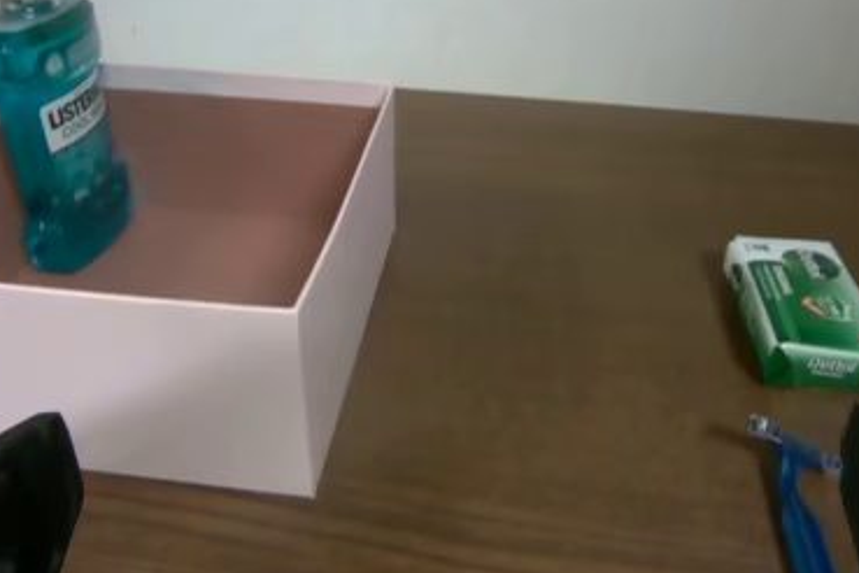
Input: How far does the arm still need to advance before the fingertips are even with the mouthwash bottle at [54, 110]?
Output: 0.261 metres
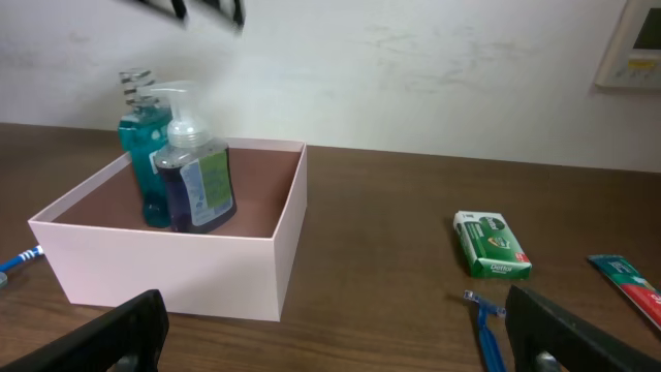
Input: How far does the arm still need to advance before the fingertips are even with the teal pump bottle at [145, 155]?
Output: 0.258 metres
